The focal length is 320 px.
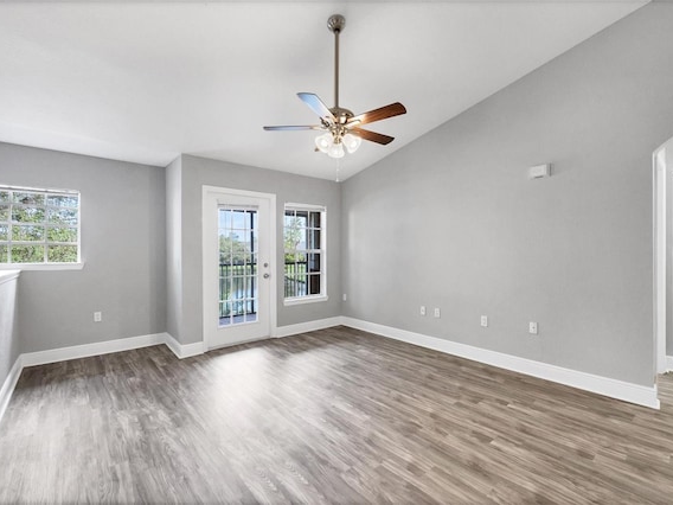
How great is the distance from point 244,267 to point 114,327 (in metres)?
1.80

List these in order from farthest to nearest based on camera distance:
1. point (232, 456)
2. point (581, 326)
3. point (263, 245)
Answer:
point (263, 245) > point (581, 326) > point (232, 456)

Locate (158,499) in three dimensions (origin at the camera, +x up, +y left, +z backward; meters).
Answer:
(-1.32, 0.95, -1.75)

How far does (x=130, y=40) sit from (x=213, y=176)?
2014 millimetres

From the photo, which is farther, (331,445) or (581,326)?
(581,326)

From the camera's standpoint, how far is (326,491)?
1783 mm

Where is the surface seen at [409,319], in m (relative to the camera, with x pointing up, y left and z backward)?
(-0.97, -1.07, -4.64)

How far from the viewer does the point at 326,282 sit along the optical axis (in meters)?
5.58

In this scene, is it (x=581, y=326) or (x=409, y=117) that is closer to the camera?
(x=581, y=326)

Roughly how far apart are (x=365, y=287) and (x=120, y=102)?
3901 millimetres

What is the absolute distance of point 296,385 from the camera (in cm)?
320

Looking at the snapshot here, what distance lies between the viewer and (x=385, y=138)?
2.56 meters

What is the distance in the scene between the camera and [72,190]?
4.05m

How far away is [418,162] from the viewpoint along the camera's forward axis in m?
4.50

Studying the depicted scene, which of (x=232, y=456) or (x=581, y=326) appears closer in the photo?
(x=232, y=456)

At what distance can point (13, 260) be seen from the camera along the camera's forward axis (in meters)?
3.76

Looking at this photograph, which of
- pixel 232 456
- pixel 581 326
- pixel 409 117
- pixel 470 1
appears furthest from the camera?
pixel 409 117

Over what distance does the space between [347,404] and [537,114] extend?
11.4 feet

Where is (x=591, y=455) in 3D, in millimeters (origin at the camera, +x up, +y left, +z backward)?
(-1324, -1665, -2043)

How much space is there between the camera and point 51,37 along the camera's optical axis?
2313 mm

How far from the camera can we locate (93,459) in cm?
210

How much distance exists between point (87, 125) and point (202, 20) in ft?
6.15

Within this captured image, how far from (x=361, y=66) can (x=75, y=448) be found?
3723 millimetres
